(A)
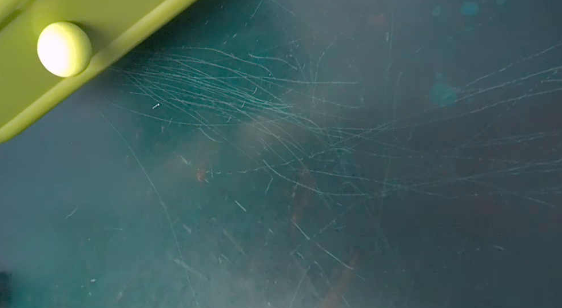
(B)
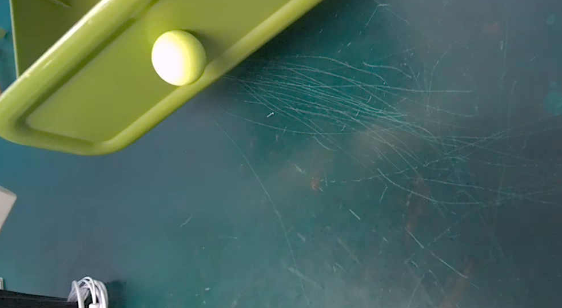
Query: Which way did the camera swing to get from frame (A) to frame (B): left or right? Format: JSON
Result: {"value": "left"}
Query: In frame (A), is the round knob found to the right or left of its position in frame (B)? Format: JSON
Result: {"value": "left"}
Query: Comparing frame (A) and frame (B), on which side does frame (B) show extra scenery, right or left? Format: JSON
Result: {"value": "left"}
